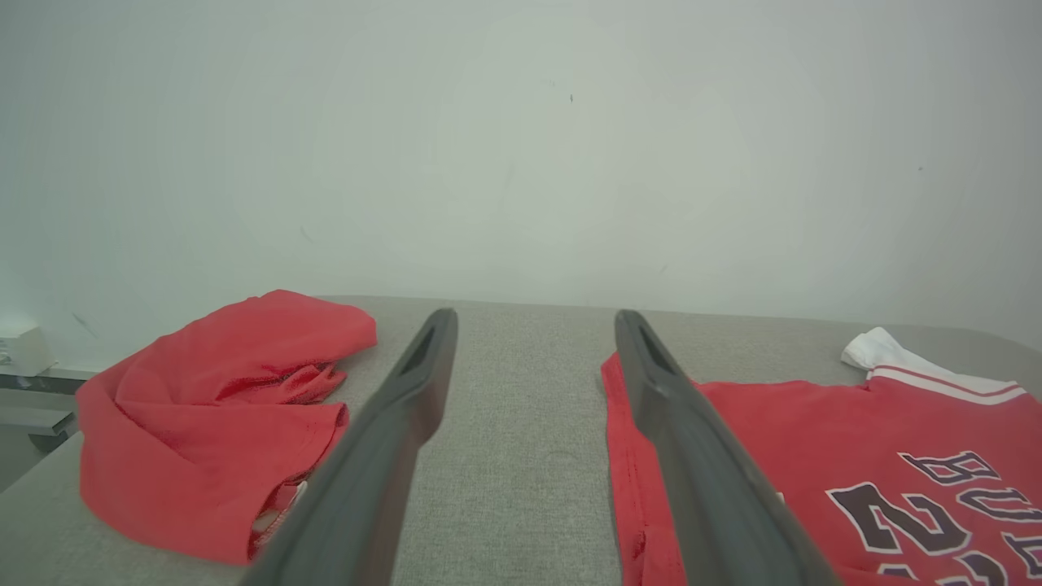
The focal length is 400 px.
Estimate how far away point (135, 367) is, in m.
0.287
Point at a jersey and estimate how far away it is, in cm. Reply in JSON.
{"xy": [813, 439], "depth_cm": 29.0}
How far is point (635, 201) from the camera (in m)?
0.616
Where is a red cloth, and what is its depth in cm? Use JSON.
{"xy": [203, 422], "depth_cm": 24.8}
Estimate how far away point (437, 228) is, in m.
0.629
